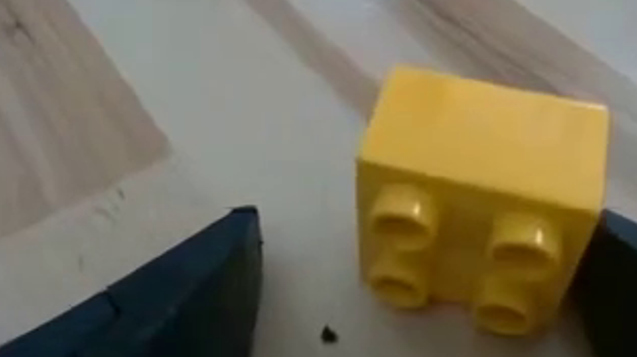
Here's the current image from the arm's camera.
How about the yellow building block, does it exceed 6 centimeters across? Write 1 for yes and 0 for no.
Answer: 0
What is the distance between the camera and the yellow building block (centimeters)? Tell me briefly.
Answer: About 8.2 centimeters.
